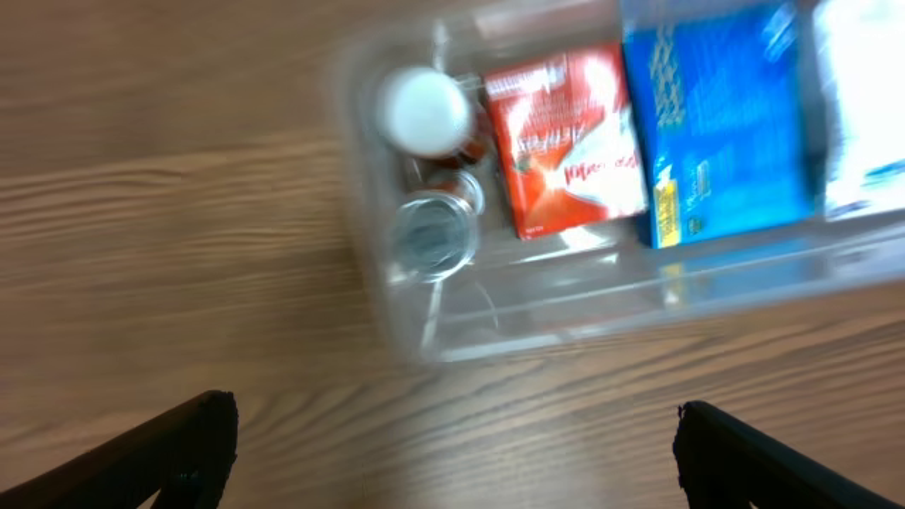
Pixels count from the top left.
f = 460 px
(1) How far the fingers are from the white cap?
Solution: 10.1 centimetres
